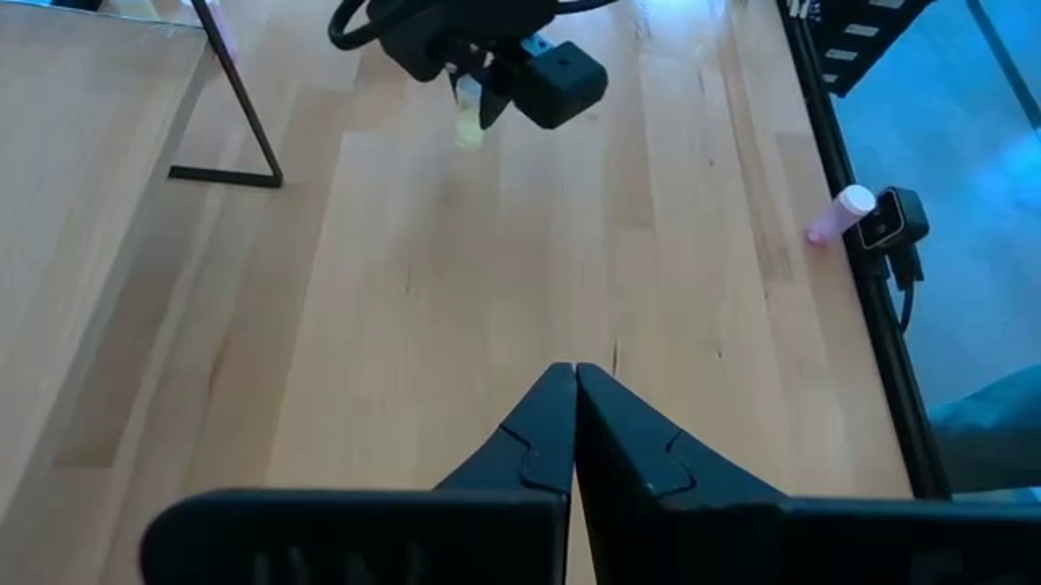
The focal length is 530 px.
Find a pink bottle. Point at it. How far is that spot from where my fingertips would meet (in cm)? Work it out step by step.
Where the fingertips would meet: at (574, 389), depth ≈ 11.0 cm
Pink bottle: at (851, 205), depth ≈ 43.7 cm
Forward = object depth - fingertip depth = 43.7 - 11.0 = 32.7 cm
Right of the fingertips ≈ 26.3 cm
Down from the fingertips ≈ -9.6 cm
Distance = √(forward² + right² + down²) = √(32.7² + 26.3² + (-9.6)²) = 43.0 cm
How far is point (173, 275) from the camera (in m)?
0.390
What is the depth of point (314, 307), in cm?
39.6
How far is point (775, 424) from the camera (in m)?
0.409
